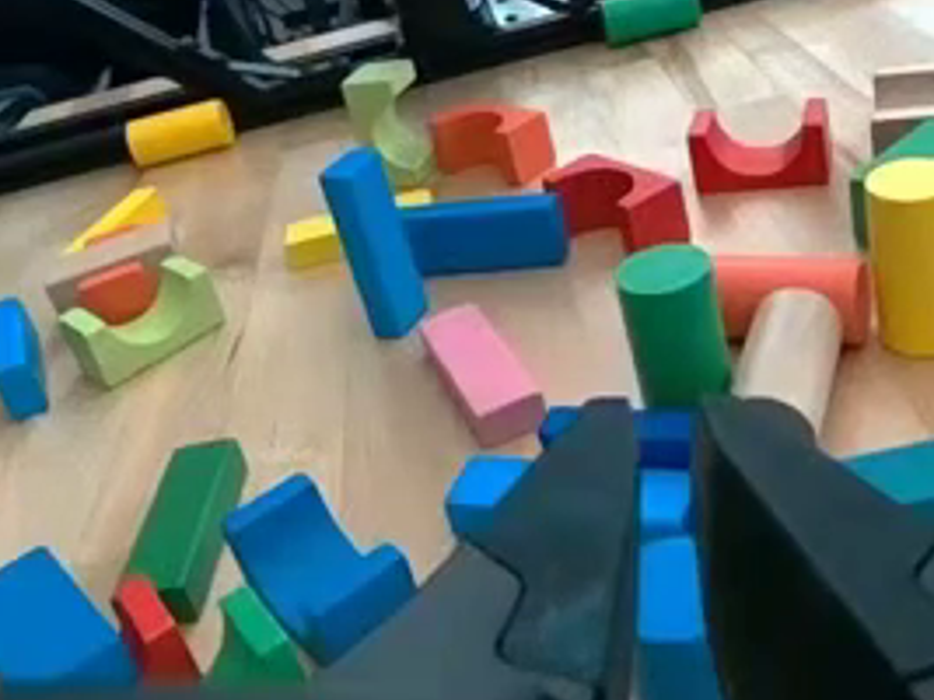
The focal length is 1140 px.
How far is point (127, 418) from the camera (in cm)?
43.7
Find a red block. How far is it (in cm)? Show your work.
Position in the image: (732, 166)
Endpoints: (690, 154), (825, 140)
Apparent span = √((825 − 690)² + (154 − 140)²) = 136 px
Actual span ≈ 5.9 cm
Distance = focal length × actual span ÷ apparent span = 1140 × 5.9 ÷ 136 = 49.5 cm
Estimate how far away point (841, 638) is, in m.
0.069
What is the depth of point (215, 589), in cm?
34.6
